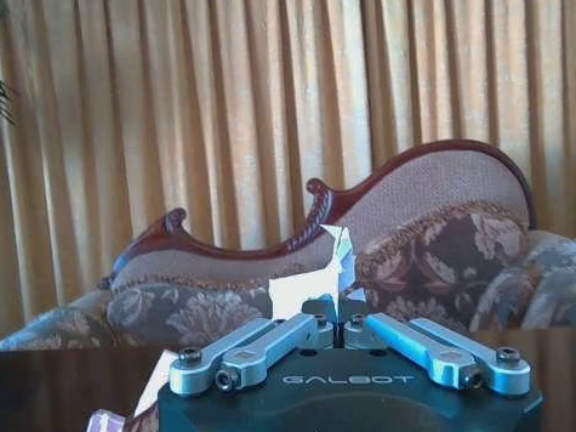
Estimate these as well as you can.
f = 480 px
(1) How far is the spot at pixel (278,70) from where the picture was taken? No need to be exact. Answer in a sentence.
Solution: The camera sees the spot at pixel (278,70) at a depth of 2.3 m.
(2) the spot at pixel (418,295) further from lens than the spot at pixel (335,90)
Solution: Nope
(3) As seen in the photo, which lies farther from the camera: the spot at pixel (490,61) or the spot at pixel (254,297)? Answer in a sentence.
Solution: Of the spot at pixel (490,61) and the spot at pixel (254,297), the more remote from the camera is the spot at pixel (490,61).
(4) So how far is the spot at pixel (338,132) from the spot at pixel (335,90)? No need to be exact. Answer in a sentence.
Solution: Measured in 3D, the distance from the spot at pixel (338,132) to the spot at pixel (335,90) is 0.2 m.
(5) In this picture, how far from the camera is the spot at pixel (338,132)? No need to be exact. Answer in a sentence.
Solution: In camera coordinates, the spot at pixel (338,132) has a depth of 2.3 m.
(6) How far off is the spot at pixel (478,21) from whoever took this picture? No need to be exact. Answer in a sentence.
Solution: The distance from the camera to the spot at pixel (478,21) comes out to 2.2 m.
